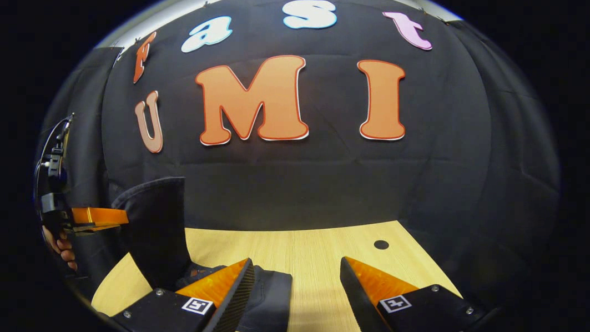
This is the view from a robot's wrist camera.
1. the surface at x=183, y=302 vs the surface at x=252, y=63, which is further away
the surface at x=252, y=63
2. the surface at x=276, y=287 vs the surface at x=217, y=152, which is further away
the surface at x=217, y=152
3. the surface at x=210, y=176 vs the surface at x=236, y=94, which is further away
the surface at x=210, y=176
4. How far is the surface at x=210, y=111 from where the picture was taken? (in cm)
52.9 centimeters
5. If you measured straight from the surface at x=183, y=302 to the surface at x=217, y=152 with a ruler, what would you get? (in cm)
58.4 centimeters
